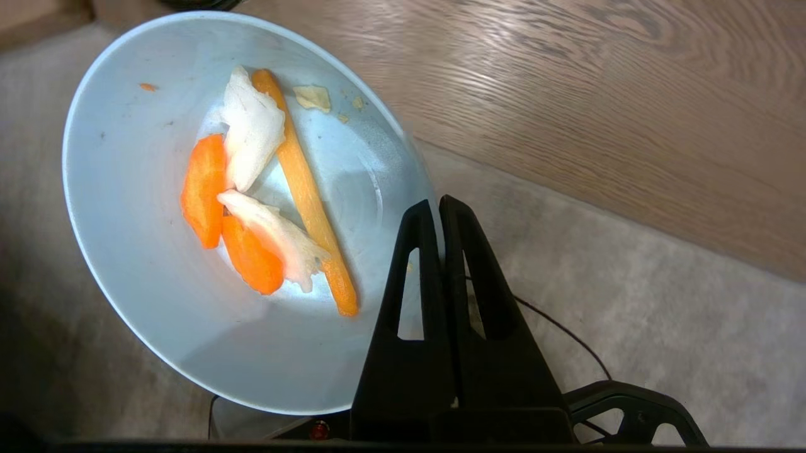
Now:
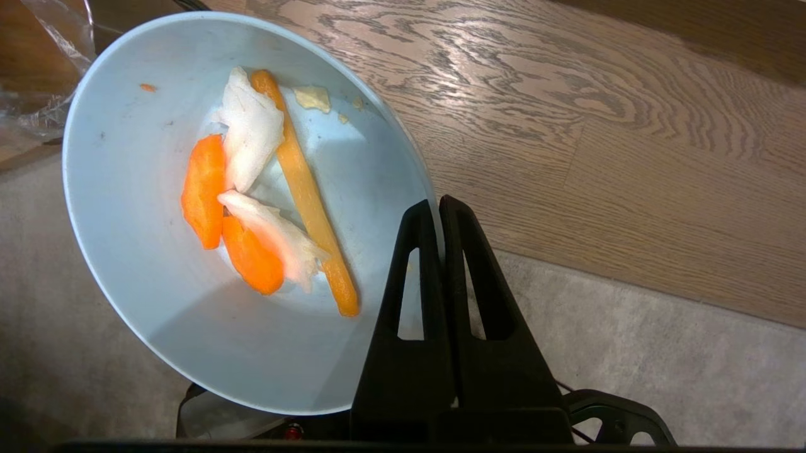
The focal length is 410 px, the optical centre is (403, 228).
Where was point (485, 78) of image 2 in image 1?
out of view
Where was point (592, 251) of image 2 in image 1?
[611, 185]
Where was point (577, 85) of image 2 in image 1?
[614, 1]
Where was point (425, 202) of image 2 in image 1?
on the gripper
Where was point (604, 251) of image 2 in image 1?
[624, 187]
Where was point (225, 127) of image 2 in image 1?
moved
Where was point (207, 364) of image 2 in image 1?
moved
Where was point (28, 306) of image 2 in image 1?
[39, 190]
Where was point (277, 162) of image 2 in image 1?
moved
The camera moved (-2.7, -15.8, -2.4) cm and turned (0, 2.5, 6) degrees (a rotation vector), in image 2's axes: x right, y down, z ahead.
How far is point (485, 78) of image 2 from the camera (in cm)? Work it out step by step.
Same point in image 1: out of view, so can't triangulate
Estimated depth ~ 69.4 cm
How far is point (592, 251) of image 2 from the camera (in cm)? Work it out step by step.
Same point in image 1: (611, 185)
Lens distortion: small
Without the rotation = (611, 185) rotated by (0, -2.5, -6) degrees = (584, 166)
Shift in y = 166 - 251 = -85 px
Pixels from centre = 166 - 228 = -62 px
Depth = (focal length * move down - pixels from centre * move ahead) / shift = (410 * (-15.8) - (-62) * (-2.4)) / (-85) = (-6478 - 148.8) / (-85) = -6626.8 / (-85) = 78.0 cm
